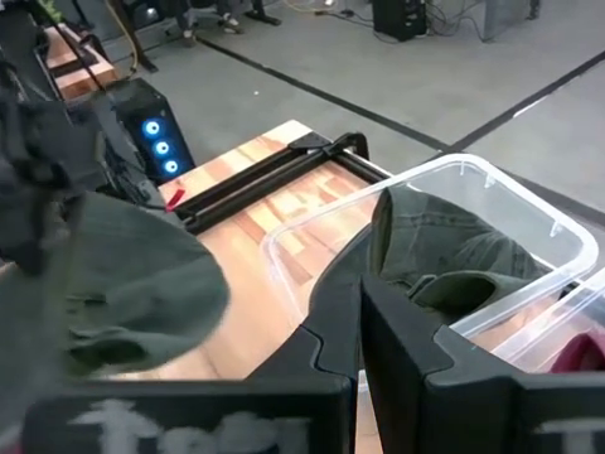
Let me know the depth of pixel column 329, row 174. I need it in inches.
around 28.1 inches

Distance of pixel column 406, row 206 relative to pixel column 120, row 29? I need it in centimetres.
around 509.1 centimetres

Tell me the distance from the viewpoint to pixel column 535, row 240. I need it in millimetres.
around 370 millimetres

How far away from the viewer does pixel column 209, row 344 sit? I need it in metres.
around 0.507 metres

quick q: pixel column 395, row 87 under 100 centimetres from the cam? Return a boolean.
false

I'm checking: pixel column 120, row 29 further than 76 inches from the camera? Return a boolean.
true

